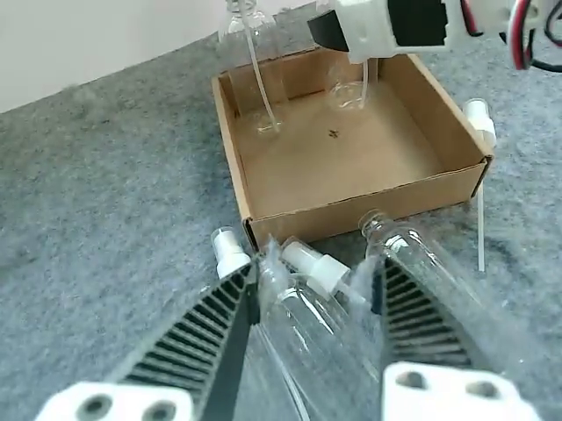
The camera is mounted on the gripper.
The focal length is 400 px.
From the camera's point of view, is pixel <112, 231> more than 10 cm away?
yes

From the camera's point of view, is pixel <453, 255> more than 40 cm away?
no

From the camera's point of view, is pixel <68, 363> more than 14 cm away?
yes

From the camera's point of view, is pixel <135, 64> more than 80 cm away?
no

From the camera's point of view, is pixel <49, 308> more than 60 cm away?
no

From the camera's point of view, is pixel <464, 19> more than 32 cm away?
no

